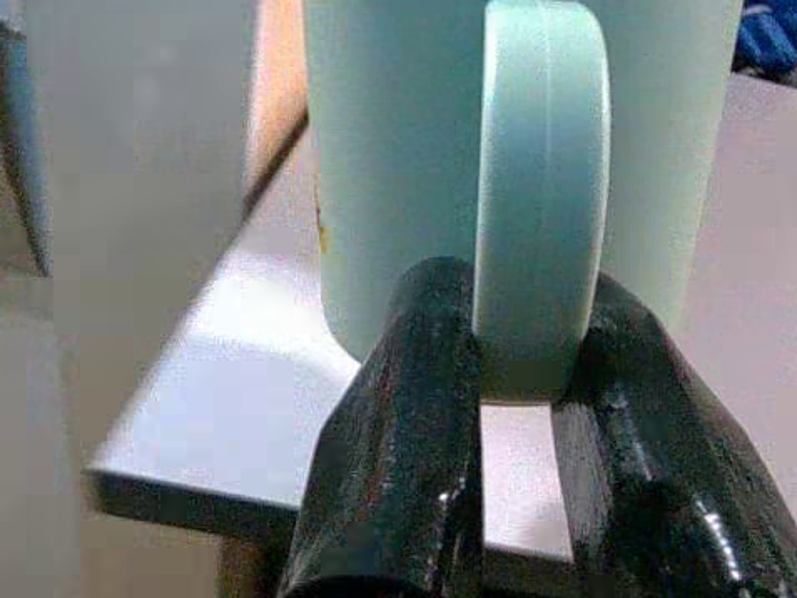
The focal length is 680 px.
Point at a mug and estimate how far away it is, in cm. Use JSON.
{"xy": [518, 57], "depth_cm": 7.3}
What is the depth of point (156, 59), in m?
0.255
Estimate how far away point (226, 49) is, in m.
0.253
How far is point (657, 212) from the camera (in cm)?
11.3
